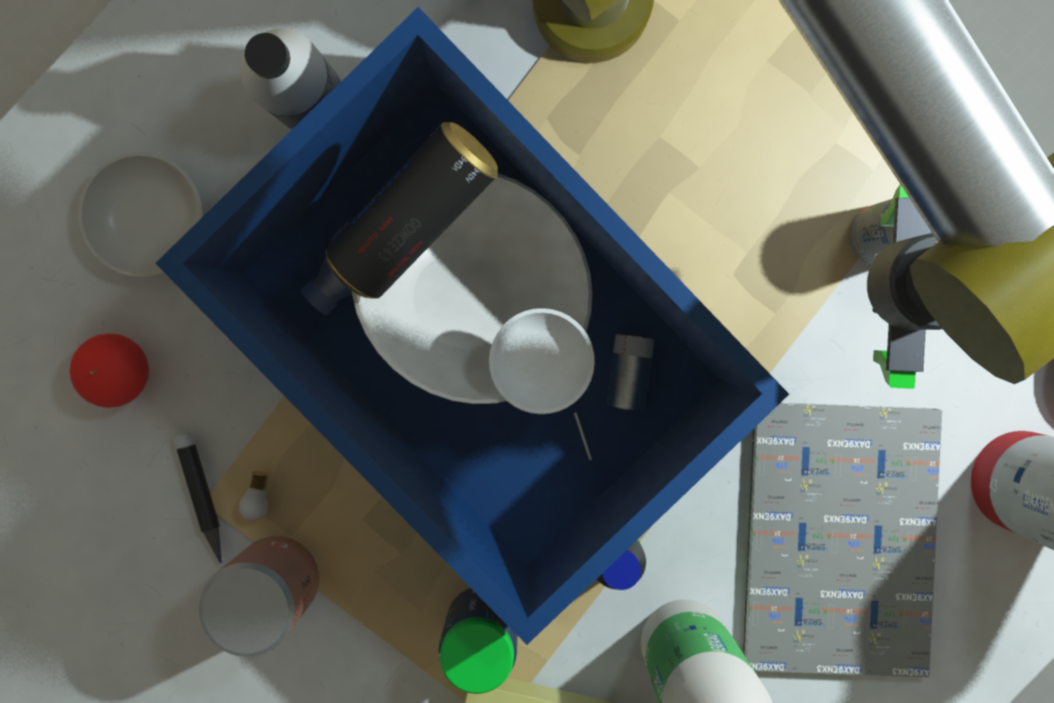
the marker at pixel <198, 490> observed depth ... 93.9 cm
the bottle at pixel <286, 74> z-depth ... 79.8 cm
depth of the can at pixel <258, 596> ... 84.5 cm
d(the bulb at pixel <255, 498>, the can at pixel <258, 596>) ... 11.0 cm
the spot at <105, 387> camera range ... 89.7 cm
